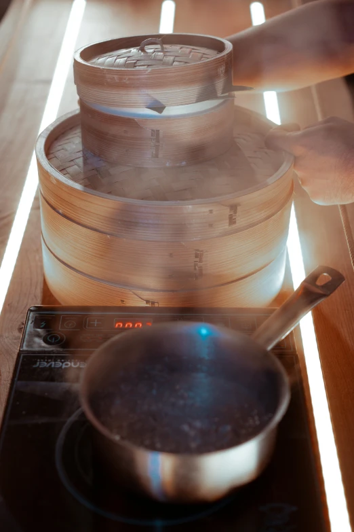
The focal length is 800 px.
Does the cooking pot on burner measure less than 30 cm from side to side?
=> yes
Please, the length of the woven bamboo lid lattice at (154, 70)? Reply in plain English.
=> I'd say 16.0 cm.
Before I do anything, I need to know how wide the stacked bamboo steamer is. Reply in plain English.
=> My estimate is 28.7 cm.
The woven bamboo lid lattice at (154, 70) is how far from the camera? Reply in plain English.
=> Roughly 77.9 cm from the viewpoint.
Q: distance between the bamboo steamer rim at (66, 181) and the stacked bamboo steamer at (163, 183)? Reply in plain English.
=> roughly 10.0 cm
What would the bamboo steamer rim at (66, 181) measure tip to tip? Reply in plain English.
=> 26.5 cm.
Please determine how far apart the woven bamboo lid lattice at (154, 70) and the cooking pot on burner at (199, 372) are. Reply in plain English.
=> They're about 29.5 cm apart.
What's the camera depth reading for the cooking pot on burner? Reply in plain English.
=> 73.1 cm, roughly.
